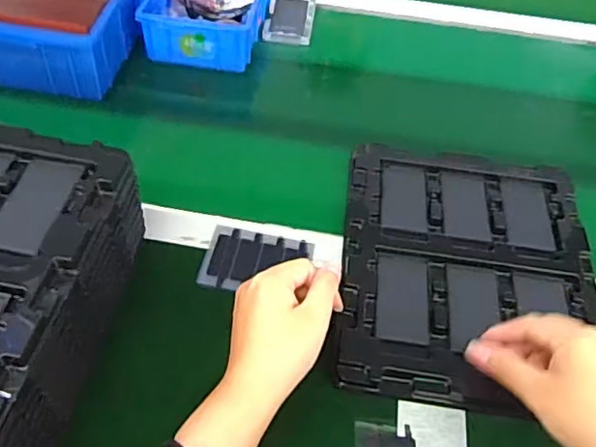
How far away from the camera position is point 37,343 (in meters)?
0.364

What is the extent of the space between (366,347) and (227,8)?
503mm

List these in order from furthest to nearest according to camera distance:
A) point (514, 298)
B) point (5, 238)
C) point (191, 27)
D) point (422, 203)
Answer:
point (191, 27) → point (422, 203) → point (514, 298) → point (5, 238)

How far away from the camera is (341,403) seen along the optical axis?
44.8cm

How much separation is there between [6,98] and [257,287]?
0.504m

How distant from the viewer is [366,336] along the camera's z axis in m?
0.470

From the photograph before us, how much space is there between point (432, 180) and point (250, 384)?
313 mm

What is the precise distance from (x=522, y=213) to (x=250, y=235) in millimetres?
264

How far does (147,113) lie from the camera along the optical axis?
742 mm

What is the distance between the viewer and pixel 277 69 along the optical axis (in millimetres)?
745

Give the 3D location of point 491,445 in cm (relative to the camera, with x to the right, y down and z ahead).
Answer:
(14.2, 16.3, 43.7)

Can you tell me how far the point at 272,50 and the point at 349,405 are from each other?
1.560 ft

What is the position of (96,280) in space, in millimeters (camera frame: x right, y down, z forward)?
(-151, 42, 434)

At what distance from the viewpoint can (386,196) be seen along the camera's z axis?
0.581 meters

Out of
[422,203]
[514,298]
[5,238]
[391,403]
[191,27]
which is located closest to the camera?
[5,238]

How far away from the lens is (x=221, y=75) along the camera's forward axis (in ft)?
2.406

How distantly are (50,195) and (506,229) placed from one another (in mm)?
404

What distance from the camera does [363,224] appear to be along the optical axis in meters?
0.554

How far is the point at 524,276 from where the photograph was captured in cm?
53.1

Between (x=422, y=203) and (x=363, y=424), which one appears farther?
(x=422, y=203)

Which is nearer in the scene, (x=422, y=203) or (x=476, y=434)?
(x=476, y=434)

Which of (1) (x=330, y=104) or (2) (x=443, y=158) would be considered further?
(1) (x=330, y=104)

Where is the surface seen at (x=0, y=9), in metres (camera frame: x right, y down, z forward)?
(-0.321, -0.231, 0.630)
